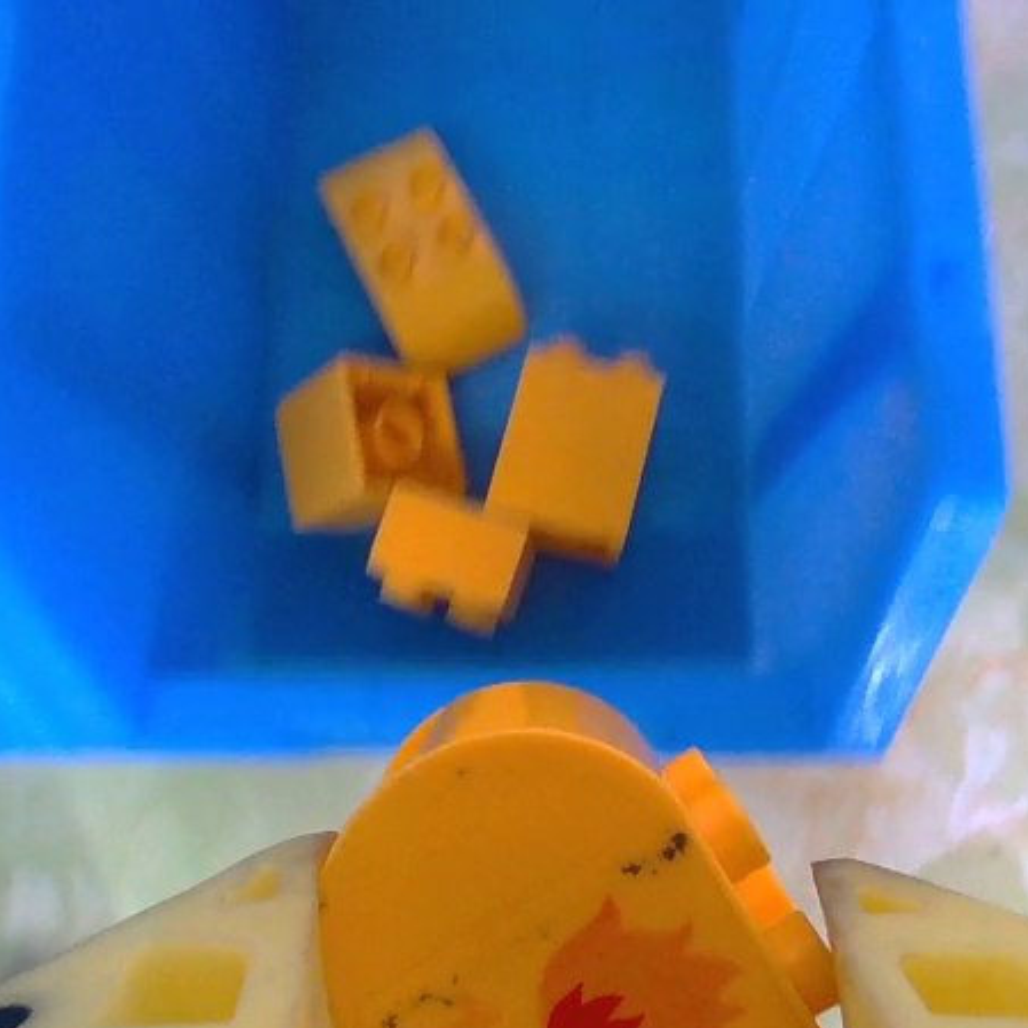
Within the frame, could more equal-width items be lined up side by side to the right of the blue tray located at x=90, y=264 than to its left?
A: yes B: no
A
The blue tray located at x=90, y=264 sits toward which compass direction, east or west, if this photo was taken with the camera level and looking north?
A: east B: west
B
